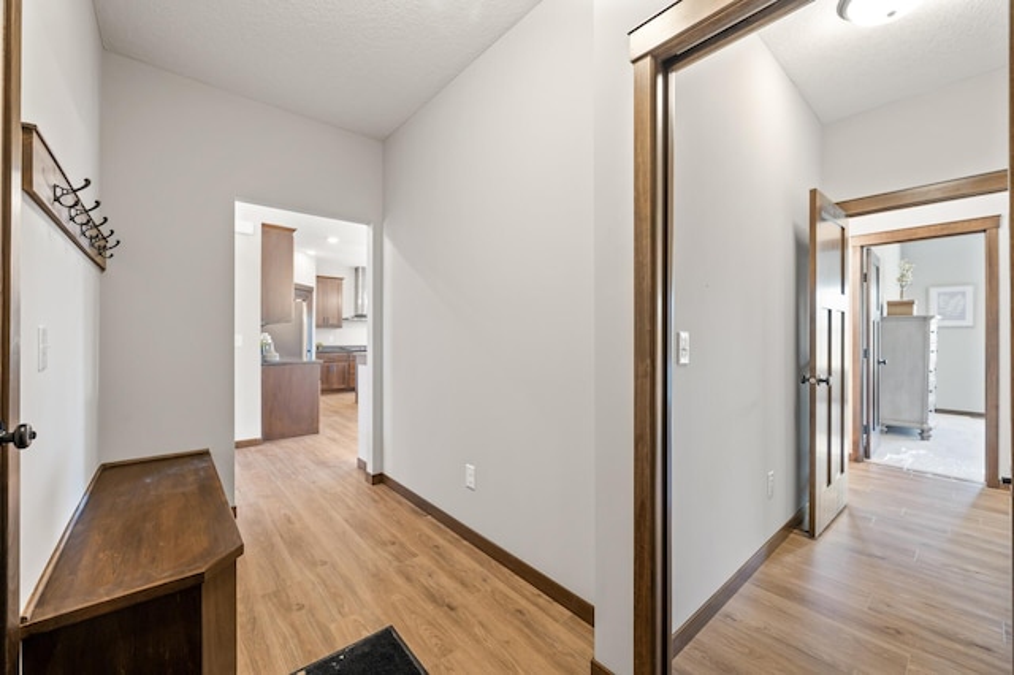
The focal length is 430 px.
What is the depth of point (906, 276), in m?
4.195
